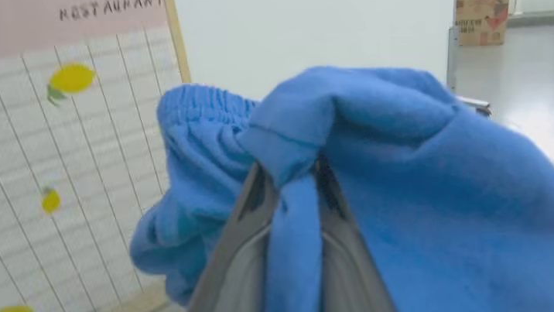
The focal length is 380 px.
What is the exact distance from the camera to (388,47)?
1306 millimetres

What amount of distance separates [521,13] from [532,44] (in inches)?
33.48

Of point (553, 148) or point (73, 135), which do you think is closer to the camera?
point (73, 135)

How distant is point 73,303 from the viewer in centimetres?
75.7

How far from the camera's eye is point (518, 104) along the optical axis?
170.9 centimetres

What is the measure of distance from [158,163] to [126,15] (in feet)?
0.941

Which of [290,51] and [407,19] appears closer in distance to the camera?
[290,51]

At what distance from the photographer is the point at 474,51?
2.499m

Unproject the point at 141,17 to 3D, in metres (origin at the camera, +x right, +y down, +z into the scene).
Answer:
(-0.239, -0.244, 0.649)

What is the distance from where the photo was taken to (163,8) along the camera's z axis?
0.666 meters

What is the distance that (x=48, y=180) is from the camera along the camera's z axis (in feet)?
2.137

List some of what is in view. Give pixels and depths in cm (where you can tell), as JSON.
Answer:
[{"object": "cardboard box", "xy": [483, 3], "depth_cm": 250.6}, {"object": "garment", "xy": [439, 221]}]

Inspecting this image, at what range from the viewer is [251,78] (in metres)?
1.030

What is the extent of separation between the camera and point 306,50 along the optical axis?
3.628ft

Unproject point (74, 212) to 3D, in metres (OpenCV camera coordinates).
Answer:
(-0.375, 0.104, 0.698)

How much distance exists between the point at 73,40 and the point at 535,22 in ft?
11.589

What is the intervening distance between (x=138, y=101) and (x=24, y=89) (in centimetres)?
18.0

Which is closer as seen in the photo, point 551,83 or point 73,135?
point 73,135
